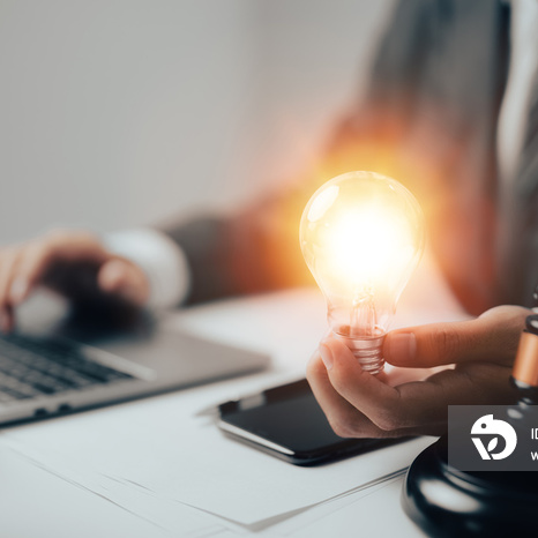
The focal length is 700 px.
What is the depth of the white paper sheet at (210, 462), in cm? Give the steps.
Opposite edges: (3, 435), (431, 440)
Physical size parallel to the image plane ≈ 28.3 cm
Apparent size = √((431 - 3)² + (440 - 435)²) = 428 px
Depth = focal length · physical size / apparent size = 700 · 28.3 / 428 = 46.3 cm
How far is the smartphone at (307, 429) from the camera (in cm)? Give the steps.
Opposite edges: (218, 406), (403, 440)
Physical size parallel to the image plane ≈ 13.3 cm
Apparent size = √((403 - 218)² + (440 - 406)²) = 188 px
Depth = focal length · physical size / apparent size = 700 · 13.3 / 188 = 49.5 cm
